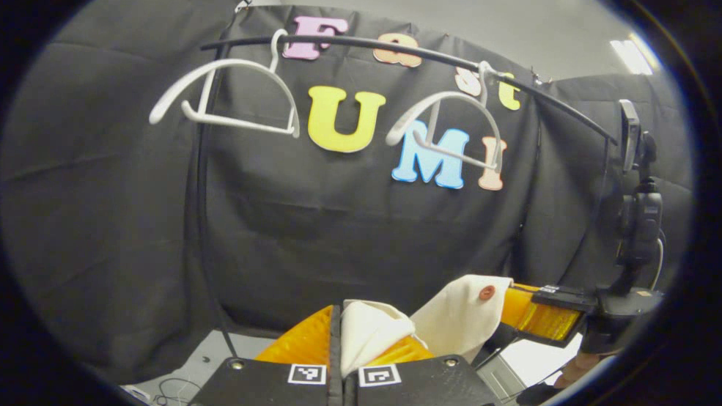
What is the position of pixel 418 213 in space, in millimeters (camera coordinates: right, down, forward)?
(230, 50, 919)

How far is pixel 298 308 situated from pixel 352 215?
0.560m

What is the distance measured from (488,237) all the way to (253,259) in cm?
104.8

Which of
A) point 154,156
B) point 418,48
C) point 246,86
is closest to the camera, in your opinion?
point 418,48

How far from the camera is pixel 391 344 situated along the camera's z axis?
9.3cm

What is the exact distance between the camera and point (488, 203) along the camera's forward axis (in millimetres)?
942

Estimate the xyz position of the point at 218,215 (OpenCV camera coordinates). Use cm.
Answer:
(-56.8, 6.2, 81.0)

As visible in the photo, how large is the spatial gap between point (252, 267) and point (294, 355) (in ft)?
3.058

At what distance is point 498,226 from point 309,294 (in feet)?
3.060

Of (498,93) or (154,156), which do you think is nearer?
(154,156)

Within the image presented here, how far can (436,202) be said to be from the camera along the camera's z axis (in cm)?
91.6

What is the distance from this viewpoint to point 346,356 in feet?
0.273

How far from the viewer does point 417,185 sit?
89.8cm

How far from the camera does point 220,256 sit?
84.3 cm

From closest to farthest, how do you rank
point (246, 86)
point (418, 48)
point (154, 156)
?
point (418, 48) → point (154, 156) → point (246, 86)

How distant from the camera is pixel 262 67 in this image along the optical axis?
0.819 ft

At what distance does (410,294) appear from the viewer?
98.4 centimetres

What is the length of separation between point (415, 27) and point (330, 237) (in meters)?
1.220

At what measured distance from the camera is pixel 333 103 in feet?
2.772

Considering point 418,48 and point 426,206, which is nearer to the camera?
point 418,48

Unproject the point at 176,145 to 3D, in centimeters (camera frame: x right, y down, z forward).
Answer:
(-70.4, -24.2, 66.6)

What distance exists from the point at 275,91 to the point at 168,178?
58.3 cm
